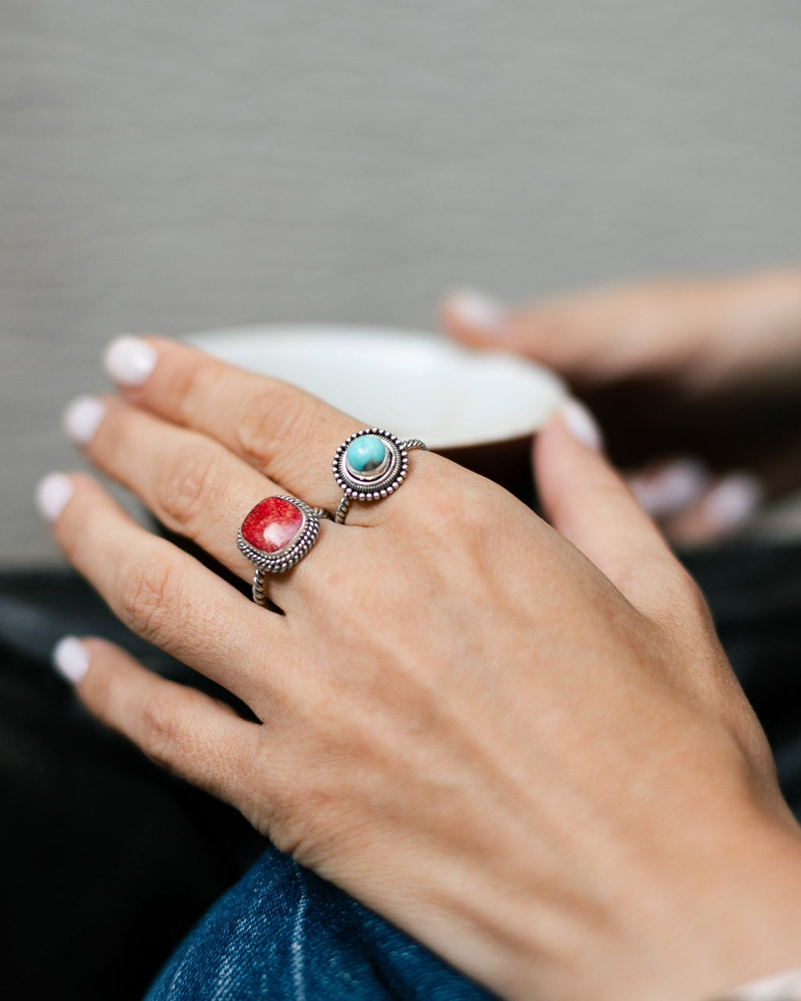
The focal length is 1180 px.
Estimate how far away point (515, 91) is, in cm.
42.8
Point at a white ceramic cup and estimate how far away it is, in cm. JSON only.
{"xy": [408, 388], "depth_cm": 29.4}
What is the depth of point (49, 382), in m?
0.43
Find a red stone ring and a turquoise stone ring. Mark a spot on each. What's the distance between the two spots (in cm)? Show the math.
Red stone ring: at (278, 536), depth ≈ 21.6 cm
Turquoise stone ring: at (371, 467), depth ≈ 21.6 cm
Offset in the image plane ≈ 2.1 cm
Depth offset = 21.6 - 21.6 = 0.0 cm
Total distance = √(offset in the image plane² + depth offset²) = √(2.1² + 0.0²) = 2.1 cm
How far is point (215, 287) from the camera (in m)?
0.43
